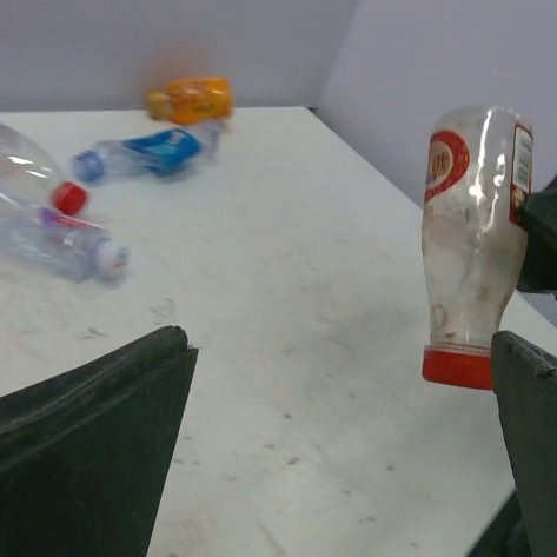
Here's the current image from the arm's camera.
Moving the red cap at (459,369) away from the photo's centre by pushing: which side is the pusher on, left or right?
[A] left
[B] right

[A] left

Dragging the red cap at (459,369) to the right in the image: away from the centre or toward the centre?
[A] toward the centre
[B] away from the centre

[B] away from the centre

